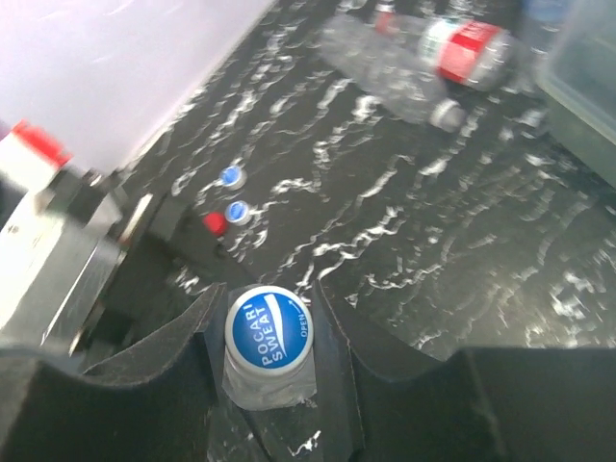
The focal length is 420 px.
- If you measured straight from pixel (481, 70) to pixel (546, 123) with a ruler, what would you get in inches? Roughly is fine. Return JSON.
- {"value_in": 3}
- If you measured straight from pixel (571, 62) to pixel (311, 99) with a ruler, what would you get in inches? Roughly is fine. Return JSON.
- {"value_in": 12}
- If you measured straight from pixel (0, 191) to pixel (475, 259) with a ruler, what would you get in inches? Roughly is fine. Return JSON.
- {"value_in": 16}
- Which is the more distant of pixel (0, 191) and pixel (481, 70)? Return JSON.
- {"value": "pixel (481, 70)"}
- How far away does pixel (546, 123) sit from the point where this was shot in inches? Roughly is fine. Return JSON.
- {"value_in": 18}
